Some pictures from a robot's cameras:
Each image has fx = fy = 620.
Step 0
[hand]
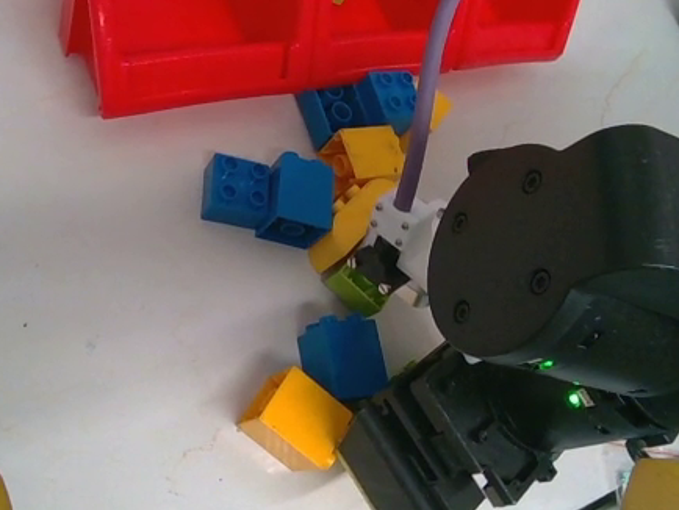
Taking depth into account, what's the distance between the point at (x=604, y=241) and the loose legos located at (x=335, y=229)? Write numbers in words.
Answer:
twenty-one centimetres
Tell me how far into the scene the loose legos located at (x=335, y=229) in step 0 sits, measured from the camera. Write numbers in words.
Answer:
thirty-three centimetres
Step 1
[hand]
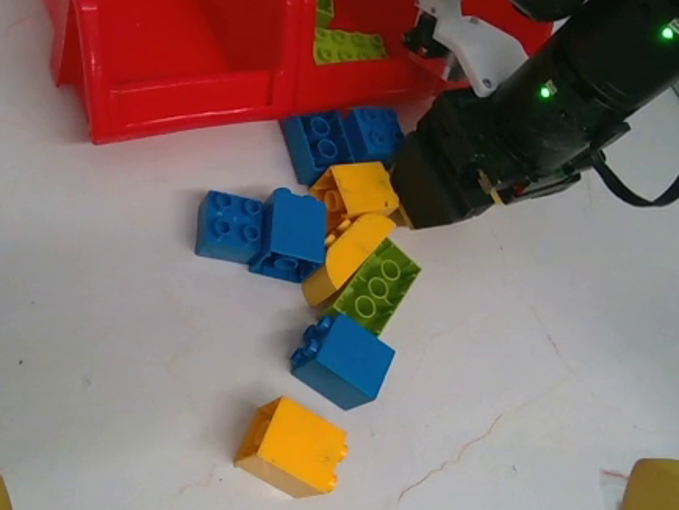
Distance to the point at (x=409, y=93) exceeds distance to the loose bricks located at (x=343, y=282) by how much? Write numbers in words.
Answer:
eight centimetres
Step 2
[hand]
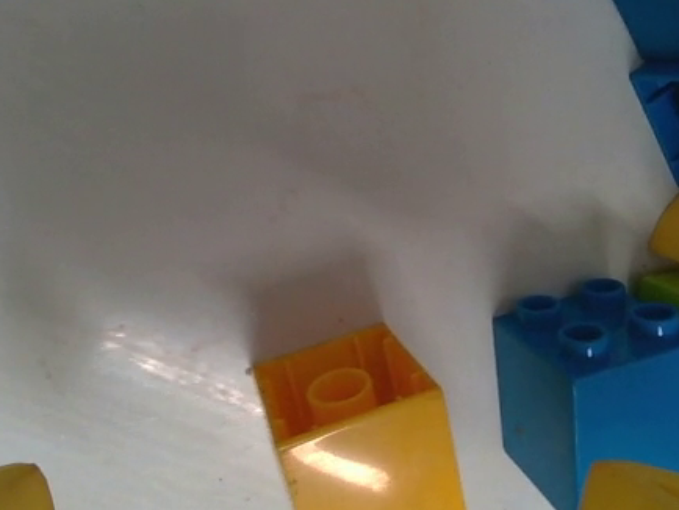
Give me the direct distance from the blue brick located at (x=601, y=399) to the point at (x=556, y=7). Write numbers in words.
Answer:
eight centimetres
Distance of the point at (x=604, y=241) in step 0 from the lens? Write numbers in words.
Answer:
thirteen centimetres
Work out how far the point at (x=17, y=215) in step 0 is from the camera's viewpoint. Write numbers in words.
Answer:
twenty-eight centimetres
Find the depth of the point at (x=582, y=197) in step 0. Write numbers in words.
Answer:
fourteen centimetres
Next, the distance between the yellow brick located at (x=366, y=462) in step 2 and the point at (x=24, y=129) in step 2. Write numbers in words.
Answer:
nine centimetres
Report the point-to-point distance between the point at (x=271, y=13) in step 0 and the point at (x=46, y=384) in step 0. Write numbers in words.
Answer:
twenty-three centimetres
